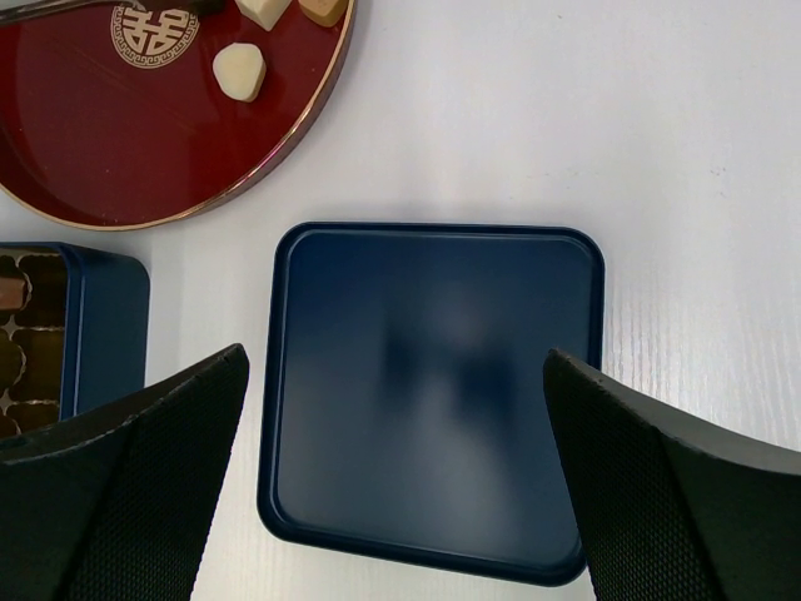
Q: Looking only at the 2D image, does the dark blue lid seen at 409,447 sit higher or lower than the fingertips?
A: lower
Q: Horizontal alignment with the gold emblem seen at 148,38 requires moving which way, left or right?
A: left
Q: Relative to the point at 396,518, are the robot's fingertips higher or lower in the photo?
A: higher
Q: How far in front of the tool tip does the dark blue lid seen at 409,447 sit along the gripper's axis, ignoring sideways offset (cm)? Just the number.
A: 3.2
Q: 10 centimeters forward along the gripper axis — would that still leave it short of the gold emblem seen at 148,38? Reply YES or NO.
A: YES
